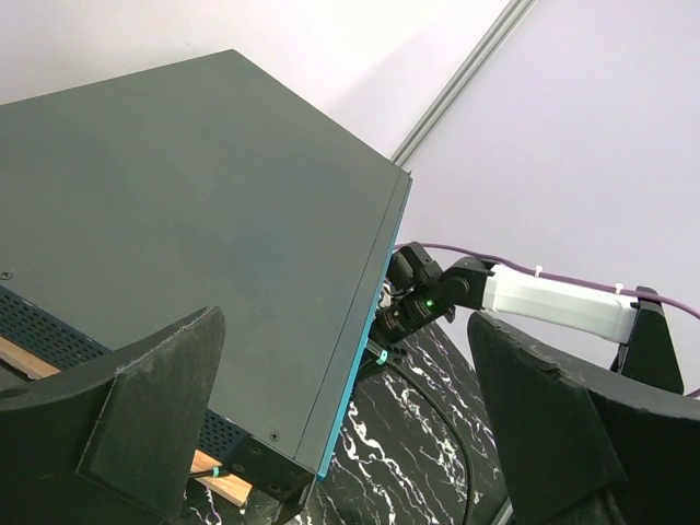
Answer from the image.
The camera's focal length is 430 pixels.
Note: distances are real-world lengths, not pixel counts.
Measure the straight-line distance from the point at [478, 42] to the point at [667, 348]. Tell me briefly.
~74.4 cm

Is the point at [448, 197] out past 50 cm from the camera?
Yep.

what depth is the point at [667, 348] at
Tell me briefly.
48.6 cm or so.

how far is it the point at [675, 95] to the point at [639, 54]
Tell me briefly.
It's about 10.5 cm.

What's the distance from my viewpoint to the point at [675, 95]? Tell me briefly.
Estimated at 75.6 cm.

So how far away from us is the point at [478, 42] in this picture? Tell me briefly.
93.2 cm.

How far away does the point at [267, 113] sit from the point where this was shot? Tell me briefly.
Estimated at 47.9 cm.

Checking: how far is the point at [680, 132] from my camera right now? Tell me briefly.
The depth is 75.3 cm.

